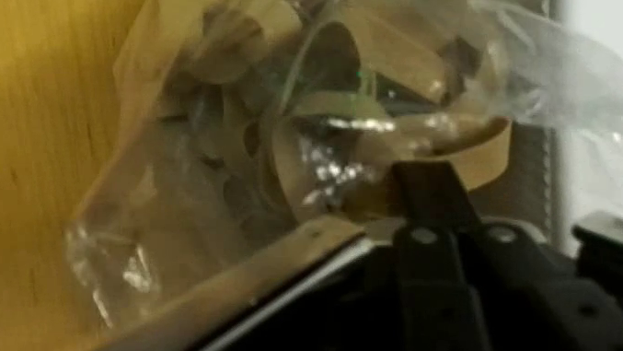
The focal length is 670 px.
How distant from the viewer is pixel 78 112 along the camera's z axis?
0.356 metres

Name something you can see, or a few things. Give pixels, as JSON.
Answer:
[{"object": "band", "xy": [488, 156]}]

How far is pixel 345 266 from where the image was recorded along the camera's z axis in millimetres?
118

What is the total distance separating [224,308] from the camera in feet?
0.349

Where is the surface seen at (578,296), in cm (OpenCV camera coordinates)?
(4.0, 1.8, 10.3)

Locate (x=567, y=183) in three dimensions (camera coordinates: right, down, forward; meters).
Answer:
(0.087, 0.003, 0.230)

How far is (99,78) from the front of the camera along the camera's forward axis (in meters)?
0.351

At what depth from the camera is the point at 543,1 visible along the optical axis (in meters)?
0.208

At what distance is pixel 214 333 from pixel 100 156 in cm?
28.7

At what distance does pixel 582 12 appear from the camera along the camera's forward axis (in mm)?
206

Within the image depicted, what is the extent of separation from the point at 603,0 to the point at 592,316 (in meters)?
0.142

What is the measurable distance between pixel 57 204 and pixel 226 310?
297 millimetres

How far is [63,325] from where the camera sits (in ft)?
1.323

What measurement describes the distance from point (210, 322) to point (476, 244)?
2.04 inches

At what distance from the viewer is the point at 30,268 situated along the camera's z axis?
0.386 meters
